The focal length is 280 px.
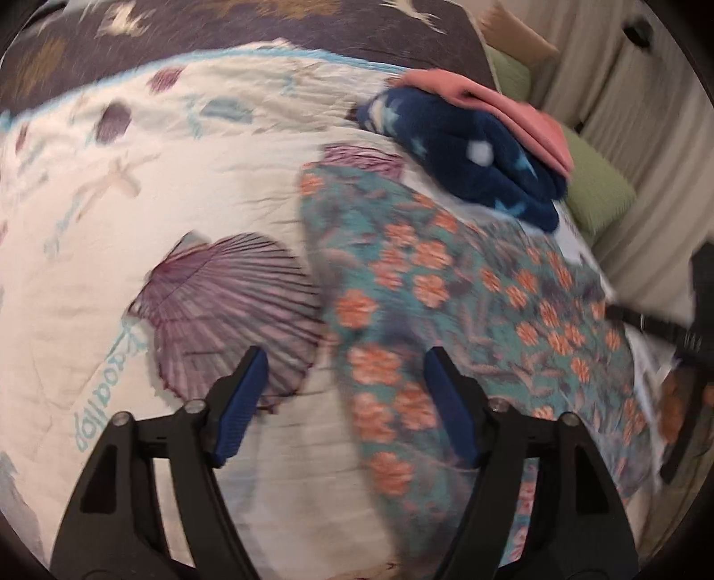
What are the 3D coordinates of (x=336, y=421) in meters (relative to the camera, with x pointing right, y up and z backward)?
(-0.004, -0.061, -0.109)

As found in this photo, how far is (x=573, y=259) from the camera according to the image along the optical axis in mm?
283

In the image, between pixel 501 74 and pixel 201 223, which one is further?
pixel 501 74

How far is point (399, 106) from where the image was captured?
289 millimetres

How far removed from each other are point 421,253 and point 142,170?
0.258 meters

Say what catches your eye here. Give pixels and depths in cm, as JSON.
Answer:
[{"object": "white shell-print quilt", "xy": [134, 201], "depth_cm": 16.8}]

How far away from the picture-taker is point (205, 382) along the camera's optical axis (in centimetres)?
10.7

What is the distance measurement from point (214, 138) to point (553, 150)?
37.2 centimetres

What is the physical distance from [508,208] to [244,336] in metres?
0.270

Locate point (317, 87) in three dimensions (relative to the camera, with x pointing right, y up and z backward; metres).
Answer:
(-0.059, 0.405, -0.466)

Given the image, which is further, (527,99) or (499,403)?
(527,99)

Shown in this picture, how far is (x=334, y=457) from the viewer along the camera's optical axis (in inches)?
3.86

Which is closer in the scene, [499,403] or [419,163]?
[499,403]

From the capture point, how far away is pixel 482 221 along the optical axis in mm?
224

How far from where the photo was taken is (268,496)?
0.269ft

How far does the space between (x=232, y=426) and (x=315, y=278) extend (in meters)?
0.093

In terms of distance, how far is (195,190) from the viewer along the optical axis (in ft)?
0.606

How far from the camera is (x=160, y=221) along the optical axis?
159 mm
